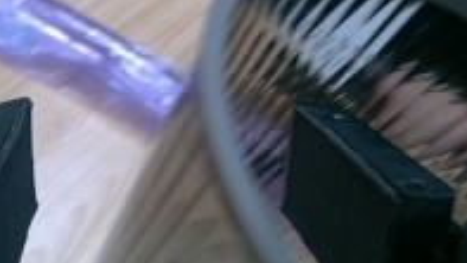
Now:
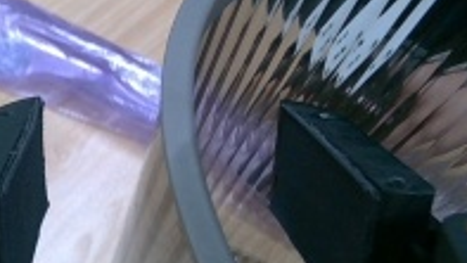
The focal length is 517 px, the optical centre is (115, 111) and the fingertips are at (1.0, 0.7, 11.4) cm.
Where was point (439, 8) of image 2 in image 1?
[415, 21]
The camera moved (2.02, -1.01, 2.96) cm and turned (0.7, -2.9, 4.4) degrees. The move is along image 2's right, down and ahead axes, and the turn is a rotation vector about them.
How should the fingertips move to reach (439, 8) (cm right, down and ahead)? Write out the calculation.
Match in image 1: (415, 21)
Lens distortion: small
With the camera's turn undone = (415, 21) rotated by (-0.7, 2.9, -4.4) degrees = (442, 0)
Shift in y = 0 − 8 = -8 px, too small to triangulate
Estimated depth ≈ 20.5 cm
Right of the camera ≈ 13.0 cm
Down from the camera ≈ -4.2 cm
From the fingertips = (right, down, depth) − fingertips = (13.0, -4.2, 20.5) − (1.0, 0.7, 11.4) = (12.0, -4.9, 9.1) cm
Between the fingers? no
